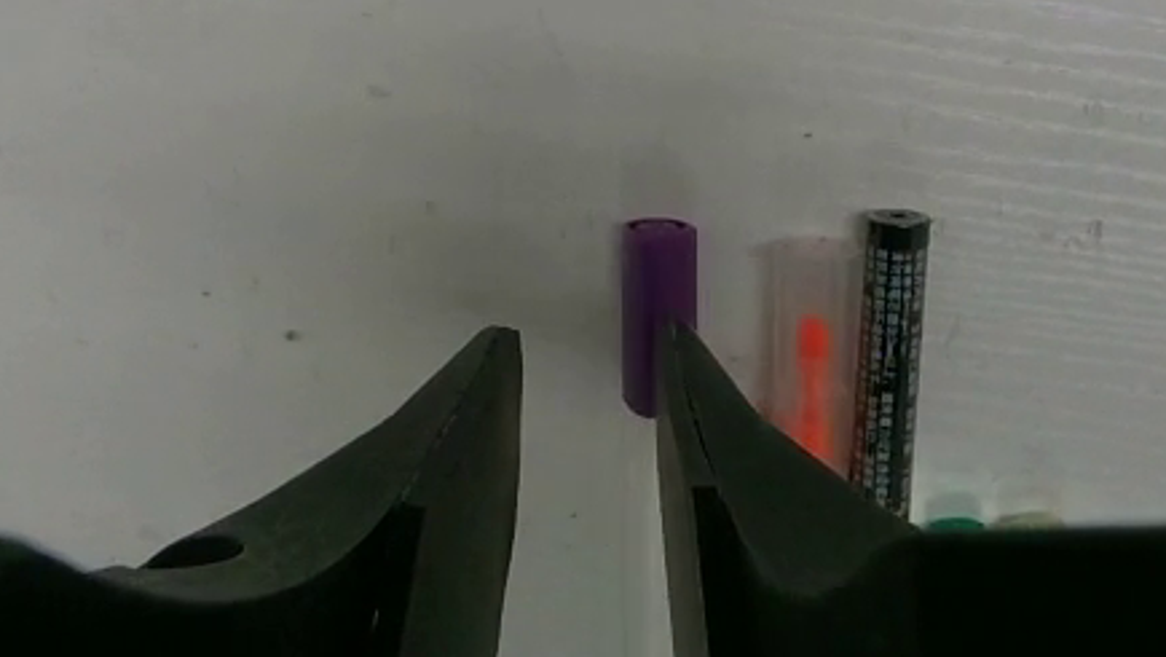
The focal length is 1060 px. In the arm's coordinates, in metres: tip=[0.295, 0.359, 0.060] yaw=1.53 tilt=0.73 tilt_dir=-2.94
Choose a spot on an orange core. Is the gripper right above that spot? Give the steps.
Orange core: at (808, 355)
Going straight down, the gripper lands at: (624, 300)
Offset right in the image ≈ 0.029 m
Offset up in the image ≈ -0.008 m
Image right, in the arm's axes = (cos(yaw), sin(yaw)) = (cos(1.53), sin(1.53)) = (0.041, 0.999)
Image up, in the arm's axes = (-sin(yaw), cos(yaw)) = (-0.999, 0.041)
Move = offset right * image right + offset up * image up = 0.029 * (0.041, 0.999) + (-0.008) * (-0.999, 0.041) = (0.009, 0.029) m
Target = tip + move = (0.295, 0.359) + (0.009, 0.029) = (0.304, 0.388) m
Distance to move = sqrt(0.009^2 + 0.029^2) = 0.030 m
Lined up (within 0.02 m)? 0.030 >= 0.02, so no
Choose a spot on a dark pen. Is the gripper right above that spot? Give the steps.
Dark pen: at (885, 360)
Going straight down, the gripper lands at: (624, 300)
Offset right in the image ≈ 0.041 m
Offset up in the image ≈ -0.007 m
Image right, in the arm's axes = (cos(yaw), sin(yaw)) = (cos(1.53), sin(1.53)) = (0.041, 0.999)
Image up, in the arm's axes = (-sin(yaw), cos(yaw)) = (-0.999, 0.041)
Move = offset right * image right + offset up * image up = 0.041 * (0.041, 0.999) + (-0.007) * (-0.999, 0.041) = (0.009, 0.041) m
Target = tip + move = (0.295, 0.359) + (0.009, 0.041) = (0.304, 0.400) m
Distance to move = sqrt(0.009^2 + 0.041^2) = 0.042 m
Lined up (within 0.02 m)? 0.042 >= 0.02, so no
